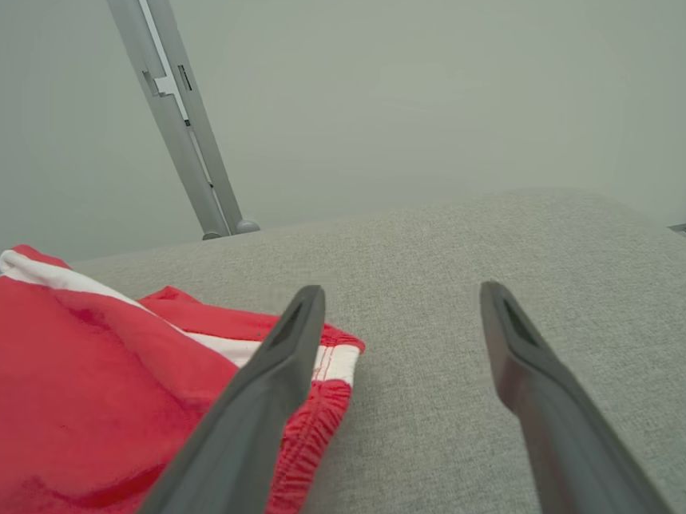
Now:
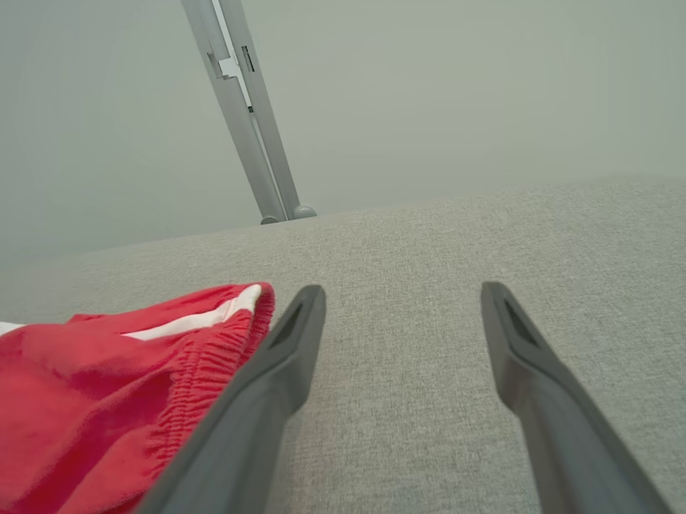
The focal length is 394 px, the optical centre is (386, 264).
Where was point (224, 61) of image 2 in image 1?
[160, 80]
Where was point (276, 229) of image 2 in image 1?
[210, 245]
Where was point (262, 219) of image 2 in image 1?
[204, 235]
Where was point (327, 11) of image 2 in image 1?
[263, 31]
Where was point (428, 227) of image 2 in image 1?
[356, 239]
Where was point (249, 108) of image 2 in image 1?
[186, 121]
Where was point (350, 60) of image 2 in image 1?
[287, 78]
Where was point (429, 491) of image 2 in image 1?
[334, 479]
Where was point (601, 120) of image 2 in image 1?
[526, 136]
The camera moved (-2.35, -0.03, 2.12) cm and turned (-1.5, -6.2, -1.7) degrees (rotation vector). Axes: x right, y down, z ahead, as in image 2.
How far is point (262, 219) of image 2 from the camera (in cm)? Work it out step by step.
In image 1: (204, 235)
Lens distortion: small
Corrected for the turn = (204, 235) rotated by (1.5, 6.2, 1.7) degrees = (254, 221)
Parallax in x = 254 − 262 = -8 px, too small to triangulate
Depth by eye ≈ 70.7 cm
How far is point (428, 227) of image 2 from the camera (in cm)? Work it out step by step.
In image 1: (356, 239)
Lens distortion: small
Corrected for the turn = (356, 239) rotated by (1.5, 6.2, 1.7) degrees = (400, 228)
Parallax in x = 400 − 428 = -28 px
Pixels from centre = 400 − 386 = 14 px
Depth = (focal length × move right − pixels from centre × move ahead) / parallax = (394 × (-2.35) − 14 × 2.12) / (-28) = (-925.9 − 29.68) / (-28) = -955.58 / (-28) = 34.1 cm
